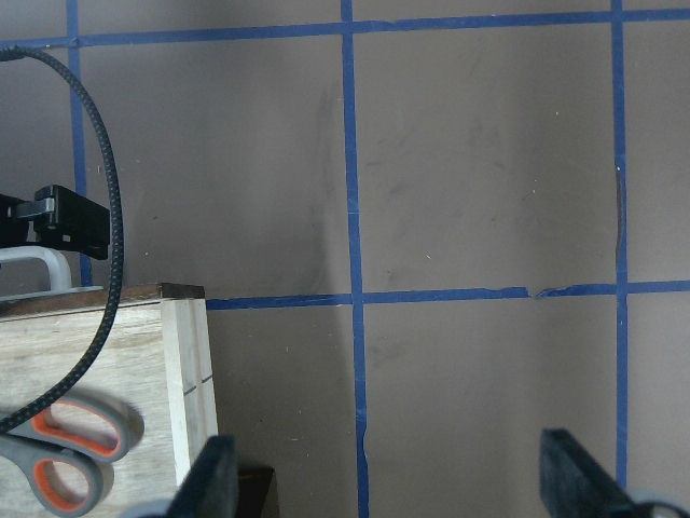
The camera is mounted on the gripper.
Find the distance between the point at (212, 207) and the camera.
447 millimetres or so.
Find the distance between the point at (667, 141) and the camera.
439 millimetres or so.
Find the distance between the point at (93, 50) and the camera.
438 millimetres or so.
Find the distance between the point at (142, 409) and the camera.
341 millimetres or so.
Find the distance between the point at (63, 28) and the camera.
437 millimetres or so.
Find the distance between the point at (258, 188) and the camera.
445 millimetres or so.
